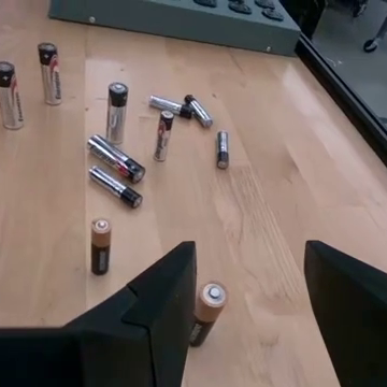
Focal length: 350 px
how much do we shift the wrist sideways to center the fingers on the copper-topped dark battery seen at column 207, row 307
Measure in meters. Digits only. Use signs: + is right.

-0.015

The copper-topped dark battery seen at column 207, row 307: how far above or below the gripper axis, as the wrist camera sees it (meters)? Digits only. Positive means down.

0.049

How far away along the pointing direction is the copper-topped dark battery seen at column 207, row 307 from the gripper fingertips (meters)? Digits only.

0.036

